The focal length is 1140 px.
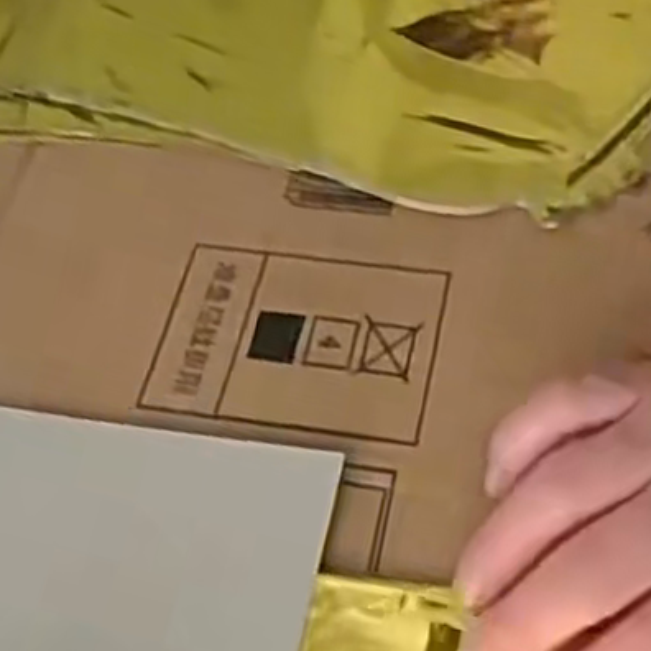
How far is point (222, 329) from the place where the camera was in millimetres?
379

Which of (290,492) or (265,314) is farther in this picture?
(265,314)

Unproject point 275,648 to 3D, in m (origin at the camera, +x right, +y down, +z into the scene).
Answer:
(-0.013, 0.086, 0.316)

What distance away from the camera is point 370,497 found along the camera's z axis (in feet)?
1.116

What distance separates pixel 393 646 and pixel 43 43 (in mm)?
287

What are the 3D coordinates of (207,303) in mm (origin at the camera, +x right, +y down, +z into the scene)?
(-39, -8, 386)

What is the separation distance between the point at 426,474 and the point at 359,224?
0.321ft

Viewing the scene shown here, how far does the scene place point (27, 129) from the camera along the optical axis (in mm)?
442

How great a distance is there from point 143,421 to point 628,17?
243 mm

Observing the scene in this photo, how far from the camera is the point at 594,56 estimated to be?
1.403 feet

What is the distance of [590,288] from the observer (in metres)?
0.368

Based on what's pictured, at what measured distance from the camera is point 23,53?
465mm

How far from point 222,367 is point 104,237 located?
7.0 cm

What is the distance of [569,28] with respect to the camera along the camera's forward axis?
1.426ft

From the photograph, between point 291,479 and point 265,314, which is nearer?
point 291,479

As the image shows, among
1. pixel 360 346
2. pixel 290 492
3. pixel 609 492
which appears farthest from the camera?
pixel 360 346

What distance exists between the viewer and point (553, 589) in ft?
0.919

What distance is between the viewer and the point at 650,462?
0.279m

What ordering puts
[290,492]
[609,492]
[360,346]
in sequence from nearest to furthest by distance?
[609,492], [290,492], [360,346]

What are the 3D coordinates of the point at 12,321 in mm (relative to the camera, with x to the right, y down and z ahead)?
(-104, -2, 389)

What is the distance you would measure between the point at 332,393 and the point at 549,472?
9.1cm

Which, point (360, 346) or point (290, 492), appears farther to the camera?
point (360, 346)

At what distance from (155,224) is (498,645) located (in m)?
0.192
